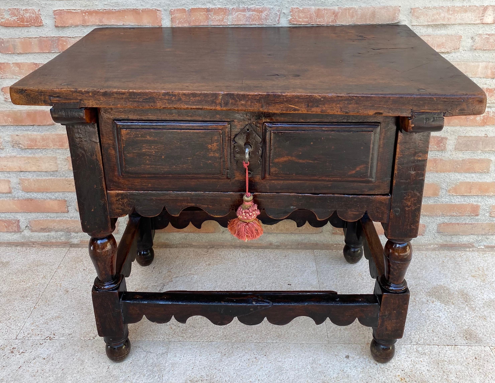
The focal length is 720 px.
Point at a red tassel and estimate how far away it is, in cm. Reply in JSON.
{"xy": [246, 217], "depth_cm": 122.6}
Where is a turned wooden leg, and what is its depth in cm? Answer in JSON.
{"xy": [109, 297], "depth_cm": 133.3}
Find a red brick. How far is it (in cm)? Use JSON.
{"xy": [345, 15], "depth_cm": 152.1}
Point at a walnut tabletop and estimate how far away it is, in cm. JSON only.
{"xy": [259, 143], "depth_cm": 119.3}
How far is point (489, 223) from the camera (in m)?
1.738
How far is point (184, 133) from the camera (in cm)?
119.2
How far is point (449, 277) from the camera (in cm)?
164.6
